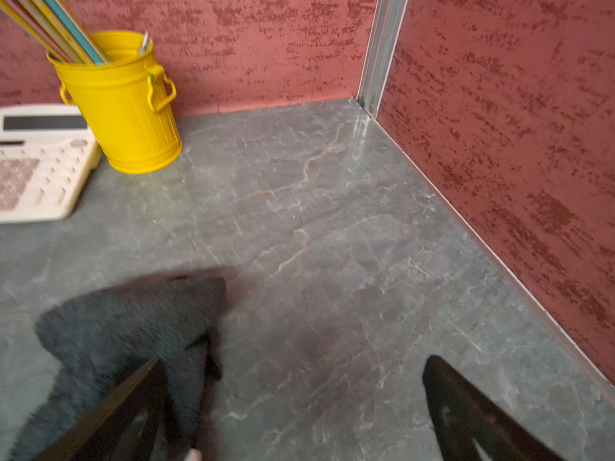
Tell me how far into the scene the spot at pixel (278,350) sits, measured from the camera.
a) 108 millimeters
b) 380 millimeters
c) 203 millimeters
c)
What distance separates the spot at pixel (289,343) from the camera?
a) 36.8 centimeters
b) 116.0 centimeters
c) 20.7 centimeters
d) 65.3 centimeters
c)
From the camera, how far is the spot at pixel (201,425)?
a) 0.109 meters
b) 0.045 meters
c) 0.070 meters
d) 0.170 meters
d)
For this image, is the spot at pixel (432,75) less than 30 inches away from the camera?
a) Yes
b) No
a)
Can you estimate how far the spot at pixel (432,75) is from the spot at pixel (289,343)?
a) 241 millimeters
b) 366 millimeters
b)
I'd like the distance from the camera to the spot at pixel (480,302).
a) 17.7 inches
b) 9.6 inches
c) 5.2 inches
b)
